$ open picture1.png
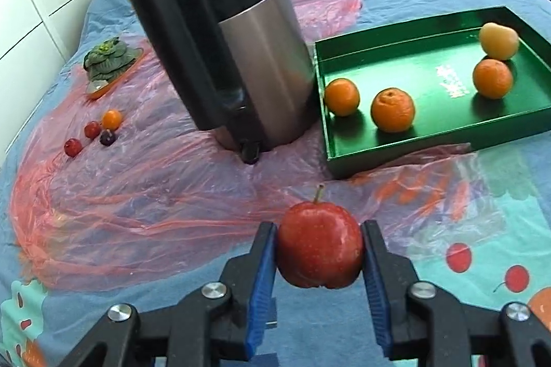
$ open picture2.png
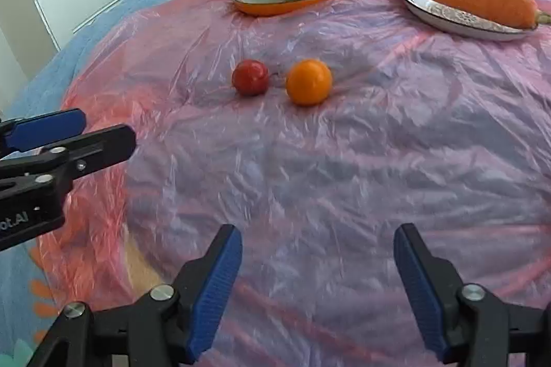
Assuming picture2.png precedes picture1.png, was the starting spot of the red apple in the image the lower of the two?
No.
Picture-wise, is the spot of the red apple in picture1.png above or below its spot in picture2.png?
Below.
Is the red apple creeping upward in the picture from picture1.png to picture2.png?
Yes.
